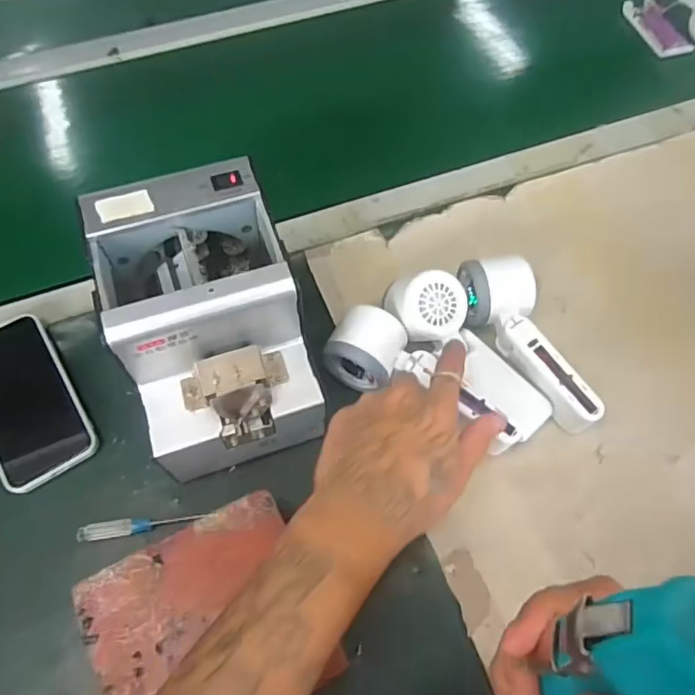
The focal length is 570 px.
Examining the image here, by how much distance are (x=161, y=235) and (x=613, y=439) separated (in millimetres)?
391

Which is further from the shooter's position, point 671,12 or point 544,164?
point 671,12

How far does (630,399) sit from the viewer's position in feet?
1.600

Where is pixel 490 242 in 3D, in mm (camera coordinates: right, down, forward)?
(140, -103, 560)

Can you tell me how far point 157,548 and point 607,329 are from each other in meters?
0.417

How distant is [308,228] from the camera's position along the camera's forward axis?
57.6cm

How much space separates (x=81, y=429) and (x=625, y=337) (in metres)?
0.473

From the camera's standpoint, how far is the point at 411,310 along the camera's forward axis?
1.508 feet

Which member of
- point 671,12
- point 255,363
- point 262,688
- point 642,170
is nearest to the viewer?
point 262,688

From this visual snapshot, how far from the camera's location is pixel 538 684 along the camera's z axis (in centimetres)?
24.8

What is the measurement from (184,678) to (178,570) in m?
0.111

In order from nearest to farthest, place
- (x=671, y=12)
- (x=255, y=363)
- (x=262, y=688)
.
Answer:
(x=262, y=688), (x=255, y=363), (x=671, y=12)

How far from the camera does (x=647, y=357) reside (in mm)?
498

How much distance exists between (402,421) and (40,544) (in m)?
0.306

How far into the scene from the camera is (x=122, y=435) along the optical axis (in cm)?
46.8

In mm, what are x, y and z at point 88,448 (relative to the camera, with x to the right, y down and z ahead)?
(-208, 81, 457)

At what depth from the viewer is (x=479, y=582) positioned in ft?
1.391

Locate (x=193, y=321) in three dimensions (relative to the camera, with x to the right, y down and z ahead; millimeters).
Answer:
(-98, -17, 364)

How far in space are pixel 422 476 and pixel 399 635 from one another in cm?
15.1

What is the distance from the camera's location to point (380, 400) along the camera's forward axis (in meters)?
0.368

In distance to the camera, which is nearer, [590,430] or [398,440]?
[398,440]

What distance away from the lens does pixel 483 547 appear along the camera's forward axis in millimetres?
434

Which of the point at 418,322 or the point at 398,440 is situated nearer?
the point at 398,440
